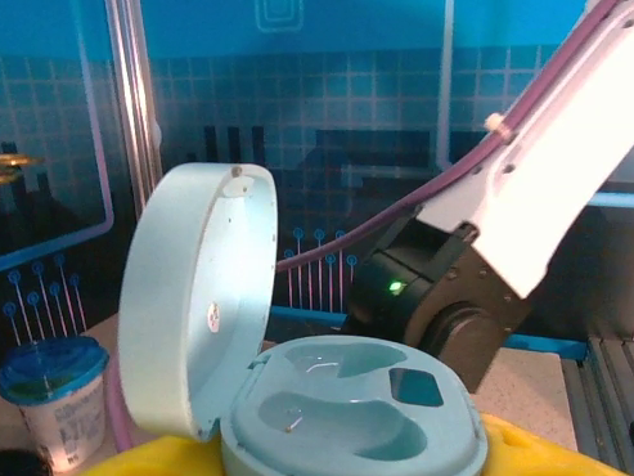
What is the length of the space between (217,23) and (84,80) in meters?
0.216

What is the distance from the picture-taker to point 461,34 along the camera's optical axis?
67.3cm

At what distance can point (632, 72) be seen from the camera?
0.783ft

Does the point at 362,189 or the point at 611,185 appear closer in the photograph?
the point at 611,185

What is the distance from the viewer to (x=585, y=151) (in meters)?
0.243

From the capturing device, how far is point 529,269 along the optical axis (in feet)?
0.787

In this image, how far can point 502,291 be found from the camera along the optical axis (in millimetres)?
235

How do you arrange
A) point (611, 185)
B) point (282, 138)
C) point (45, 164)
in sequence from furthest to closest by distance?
point (282, 138) > point (45, 164) > point (611, 185)

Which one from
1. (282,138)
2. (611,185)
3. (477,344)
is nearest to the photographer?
(477,344)

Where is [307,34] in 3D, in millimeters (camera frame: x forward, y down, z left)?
(743, -295, 12)

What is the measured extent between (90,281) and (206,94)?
1.143 ft

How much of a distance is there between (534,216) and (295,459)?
0.207m

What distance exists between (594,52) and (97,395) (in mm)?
514

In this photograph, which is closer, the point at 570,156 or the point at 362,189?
the point at 570,156

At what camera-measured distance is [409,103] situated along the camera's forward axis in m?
0.719

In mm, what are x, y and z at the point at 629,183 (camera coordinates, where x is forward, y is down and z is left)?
(645, -73, -417)

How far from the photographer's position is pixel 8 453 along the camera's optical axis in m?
0.493

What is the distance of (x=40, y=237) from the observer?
0.717 m

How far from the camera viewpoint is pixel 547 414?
1.780 feet

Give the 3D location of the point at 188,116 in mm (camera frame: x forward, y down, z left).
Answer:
(844, -198, 210)

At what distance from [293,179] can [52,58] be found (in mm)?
374

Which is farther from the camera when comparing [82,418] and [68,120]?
[68,120]

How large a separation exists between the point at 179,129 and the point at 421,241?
0.689 meters
